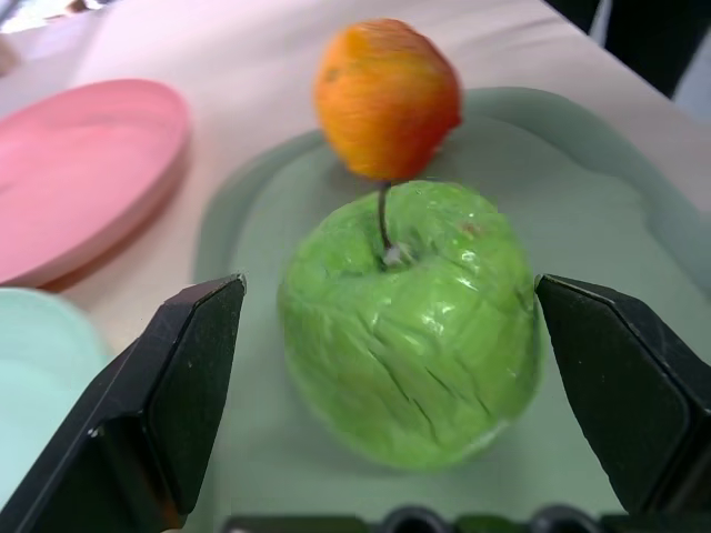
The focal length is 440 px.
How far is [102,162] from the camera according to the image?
28.5 cm

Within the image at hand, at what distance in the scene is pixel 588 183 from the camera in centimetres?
18.3

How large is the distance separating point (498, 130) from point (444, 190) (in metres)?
0.129

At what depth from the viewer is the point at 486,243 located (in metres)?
0.096

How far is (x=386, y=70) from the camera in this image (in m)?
0.173

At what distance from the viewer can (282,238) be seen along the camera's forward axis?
201 mm

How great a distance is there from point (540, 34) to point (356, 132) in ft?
0.596

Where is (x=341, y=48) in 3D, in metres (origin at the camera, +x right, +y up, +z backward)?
(-0.006, 0.092, -0.183)

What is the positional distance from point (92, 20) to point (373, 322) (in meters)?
0.621

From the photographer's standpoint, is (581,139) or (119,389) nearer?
(119,389)

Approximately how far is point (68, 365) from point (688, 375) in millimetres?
193

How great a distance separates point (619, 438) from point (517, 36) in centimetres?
28.6

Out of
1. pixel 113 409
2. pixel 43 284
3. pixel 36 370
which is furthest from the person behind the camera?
pixel 43 284

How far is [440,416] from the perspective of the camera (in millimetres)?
91

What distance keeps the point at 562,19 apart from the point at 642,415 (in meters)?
0.305

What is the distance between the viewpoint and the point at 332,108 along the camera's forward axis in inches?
7.18

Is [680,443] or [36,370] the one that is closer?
[680,443]

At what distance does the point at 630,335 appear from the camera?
71 mm

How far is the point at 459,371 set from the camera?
0.087 m

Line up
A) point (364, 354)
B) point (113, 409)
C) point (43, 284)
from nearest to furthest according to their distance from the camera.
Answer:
point (113, 409)
point (364, 354)
point (43, 284)

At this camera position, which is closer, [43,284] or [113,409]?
[113,409]

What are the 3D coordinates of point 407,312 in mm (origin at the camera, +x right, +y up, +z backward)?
(10, -9, -87)

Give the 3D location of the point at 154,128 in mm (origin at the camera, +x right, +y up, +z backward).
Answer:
(-133, 93, -289)
